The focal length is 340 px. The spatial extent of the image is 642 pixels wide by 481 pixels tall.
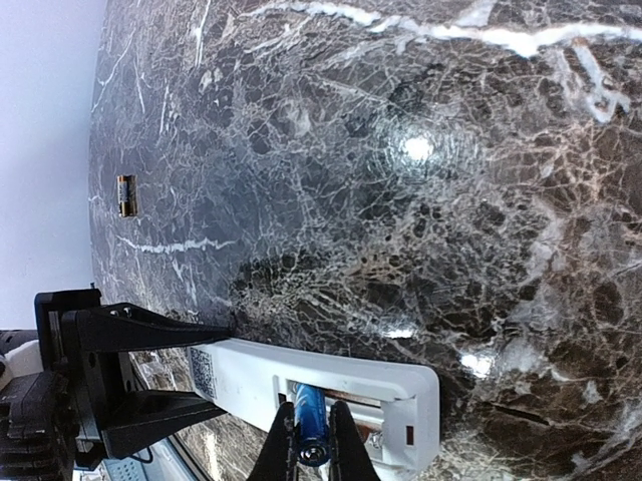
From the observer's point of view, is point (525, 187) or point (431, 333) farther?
point (431, 333)

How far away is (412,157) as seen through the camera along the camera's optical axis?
0.320ft

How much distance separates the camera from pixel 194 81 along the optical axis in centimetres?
19.3

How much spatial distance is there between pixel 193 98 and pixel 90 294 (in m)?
0.14

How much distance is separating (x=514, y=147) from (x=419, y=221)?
0.116 ft

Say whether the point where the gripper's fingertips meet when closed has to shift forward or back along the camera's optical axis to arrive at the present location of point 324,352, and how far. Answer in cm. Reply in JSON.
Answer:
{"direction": "forward", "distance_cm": 4.0}

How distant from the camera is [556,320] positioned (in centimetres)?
7.1

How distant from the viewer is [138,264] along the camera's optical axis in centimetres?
31.0

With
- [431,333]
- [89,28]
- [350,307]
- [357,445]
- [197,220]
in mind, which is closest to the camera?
[357,445]

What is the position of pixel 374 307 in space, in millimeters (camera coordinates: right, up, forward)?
(21, -22, 113)

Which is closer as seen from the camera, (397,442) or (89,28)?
(397,442)

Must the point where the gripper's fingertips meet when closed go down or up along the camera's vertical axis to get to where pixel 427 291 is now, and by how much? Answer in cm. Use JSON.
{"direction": "up", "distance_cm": 3.7}

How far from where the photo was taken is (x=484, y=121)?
0.08 meters

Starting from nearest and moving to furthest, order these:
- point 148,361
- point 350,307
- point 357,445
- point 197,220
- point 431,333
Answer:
point 357,445 → point 431,333 → point 350,307 → point 197,220 → point 148,361

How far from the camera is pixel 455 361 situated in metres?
0.09

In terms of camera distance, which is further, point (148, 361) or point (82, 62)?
point (82, 62)

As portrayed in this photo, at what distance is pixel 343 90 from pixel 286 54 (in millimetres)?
39

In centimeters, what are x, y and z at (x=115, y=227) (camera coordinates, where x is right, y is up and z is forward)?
(-24.1, 1.6, 37.6)

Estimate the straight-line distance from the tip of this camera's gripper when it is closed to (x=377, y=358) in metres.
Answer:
0.03

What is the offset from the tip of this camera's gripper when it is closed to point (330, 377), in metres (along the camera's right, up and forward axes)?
(0.006, 0.008, 0.010)

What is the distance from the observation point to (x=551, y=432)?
7.0 cm

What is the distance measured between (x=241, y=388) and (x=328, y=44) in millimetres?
148

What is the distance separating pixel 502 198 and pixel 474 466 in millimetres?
86

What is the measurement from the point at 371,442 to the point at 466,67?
11.4 centimetres

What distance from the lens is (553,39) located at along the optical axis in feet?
0.20

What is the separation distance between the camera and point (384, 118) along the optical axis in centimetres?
10.3

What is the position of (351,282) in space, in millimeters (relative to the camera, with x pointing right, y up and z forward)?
(14, -14, 120)
